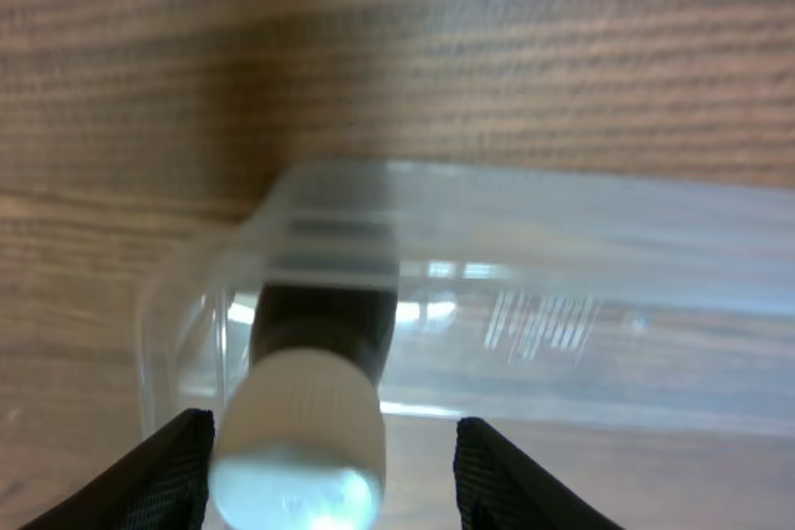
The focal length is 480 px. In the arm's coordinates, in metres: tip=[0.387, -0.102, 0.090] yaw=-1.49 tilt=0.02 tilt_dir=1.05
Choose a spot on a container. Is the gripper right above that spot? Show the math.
Container: pixel (599, 311)
Going straight down, the gripper lands at: (335, 245)
Error right in the picture ≈ 0.107 m
Error up in the picture ≈ -0.027 m
Picture right, in the arm's axes = (cos(yaw), sin(yaw)) = (cos(-1.49), sin(-1.49)) = (0.081, -0.997)
Picture up, in the arm's axes = (-sin(yaw), cos(yaw)) = (0.997, 0.081)
Move = error right · picture right + error up · picture up = 0.107 · (0.081, -0.997) + (-0.027) · (0.997, 0.081) = (-0.018, -0.109) m
New position = tip + move = (0.387, -0.102) + (-0.018, -0.109) = (0.369, -0.211) m
Distance to move = √((-0.018)² + (-0.109)²) = 0.110 m
Lined up (within 0.02 m)? 0.110 ≥ 0.02, so no
